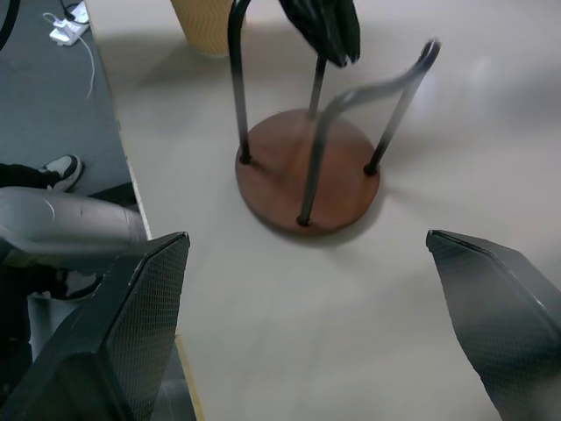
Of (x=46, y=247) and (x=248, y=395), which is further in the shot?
(x=46, y=247)

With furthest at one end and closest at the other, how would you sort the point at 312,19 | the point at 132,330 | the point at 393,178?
the point at 393,178
the point at 312,19
the point at 132,330

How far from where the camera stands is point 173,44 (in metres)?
0.32

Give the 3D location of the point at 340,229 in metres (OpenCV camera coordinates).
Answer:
(0.044, 0.013, 0.237)

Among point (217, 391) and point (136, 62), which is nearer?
point (217, 391)

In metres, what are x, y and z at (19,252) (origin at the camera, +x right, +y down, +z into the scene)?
(-0.276, 0.045, 0.368)

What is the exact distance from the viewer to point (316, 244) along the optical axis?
23.8cm

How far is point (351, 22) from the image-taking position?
6.43 inches

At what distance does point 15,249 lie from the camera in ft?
1.20

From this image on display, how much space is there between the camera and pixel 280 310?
0.723ft

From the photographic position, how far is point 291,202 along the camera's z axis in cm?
24.3

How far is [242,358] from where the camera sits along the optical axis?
209 mm

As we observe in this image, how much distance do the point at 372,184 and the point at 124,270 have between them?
0.671ft

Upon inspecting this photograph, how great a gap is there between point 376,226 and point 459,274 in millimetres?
159

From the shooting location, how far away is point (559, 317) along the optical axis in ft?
0.20

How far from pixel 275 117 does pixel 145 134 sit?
0.344ft

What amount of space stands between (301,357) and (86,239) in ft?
1.09

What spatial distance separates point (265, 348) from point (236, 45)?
0.560 feet

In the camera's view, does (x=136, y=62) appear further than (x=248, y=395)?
Yes

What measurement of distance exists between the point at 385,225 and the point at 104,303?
0.21 m

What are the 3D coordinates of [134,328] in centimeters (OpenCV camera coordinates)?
(-2.7, 2.2, 6.5)

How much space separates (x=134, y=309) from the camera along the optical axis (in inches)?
2.57

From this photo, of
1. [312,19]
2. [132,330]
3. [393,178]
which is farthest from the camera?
[393,178]
